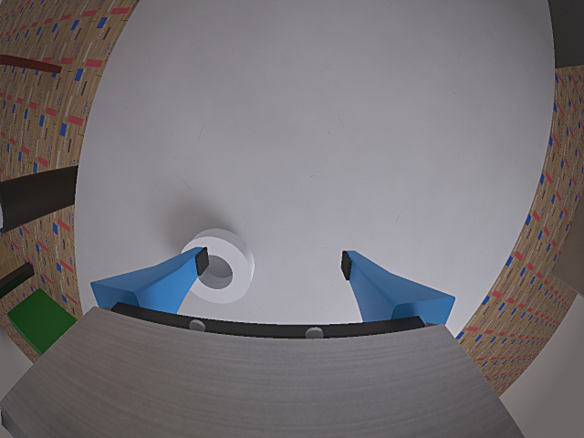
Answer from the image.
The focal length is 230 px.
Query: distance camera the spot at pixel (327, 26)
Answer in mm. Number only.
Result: 135
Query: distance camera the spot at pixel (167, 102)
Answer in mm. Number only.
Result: 150
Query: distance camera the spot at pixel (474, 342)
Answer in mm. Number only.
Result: 1126
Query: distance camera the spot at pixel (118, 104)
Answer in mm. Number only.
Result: 146
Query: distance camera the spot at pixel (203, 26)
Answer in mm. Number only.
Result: 131
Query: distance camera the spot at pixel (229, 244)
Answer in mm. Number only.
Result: 164
